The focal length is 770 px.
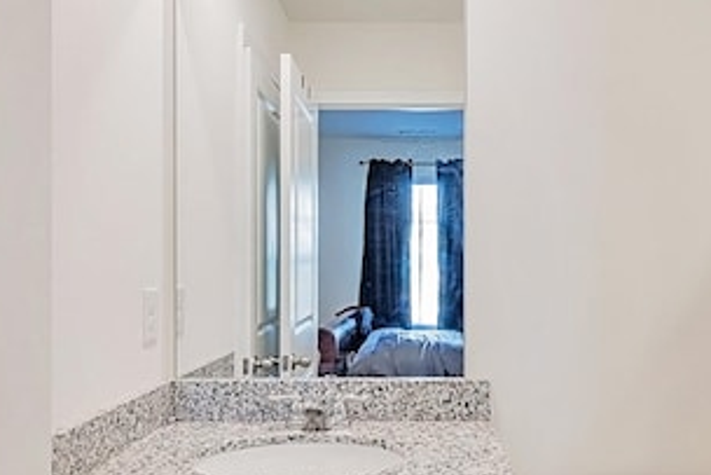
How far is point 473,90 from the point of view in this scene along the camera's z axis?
188cm

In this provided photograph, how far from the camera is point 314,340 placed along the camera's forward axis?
1932mm

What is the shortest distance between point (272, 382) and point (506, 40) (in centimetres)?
101

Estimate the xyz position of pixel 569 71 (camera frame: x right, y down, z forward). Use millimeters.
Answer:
(522, -402, 1852)

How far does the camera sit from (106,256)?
1.55 meters

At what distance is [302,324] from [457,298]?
392 millimetres

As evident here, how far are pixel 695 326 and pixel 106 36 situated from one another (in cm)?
147

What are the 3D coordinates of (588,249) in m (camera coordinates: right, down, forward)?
(0.57, 0.03, 1.84)

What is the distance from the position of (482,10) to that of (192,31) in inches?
28.1

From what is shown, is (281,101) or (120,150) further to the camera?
(281,101)

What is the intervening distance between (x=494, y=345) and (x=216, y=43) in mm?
1015

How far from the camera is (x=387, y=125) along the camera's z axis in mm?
1929

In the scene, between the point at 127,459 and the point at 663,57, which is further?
the point at 663,57

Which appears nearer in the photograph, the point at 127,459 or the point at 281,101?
the point at 127,459

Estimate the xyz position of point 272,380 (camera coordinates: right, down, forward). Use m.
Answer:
(-0.20, 0.35, 1.91)

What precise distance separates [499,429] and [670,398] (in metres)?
0.42

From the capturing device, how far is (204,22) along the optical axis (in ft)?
6.44

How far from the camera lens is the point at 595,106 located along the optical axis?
1.84m

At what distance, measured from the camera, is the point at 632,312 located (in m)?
1.82

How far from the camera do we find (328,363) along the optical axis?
1.92m

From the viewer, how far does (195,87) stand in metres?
1.96
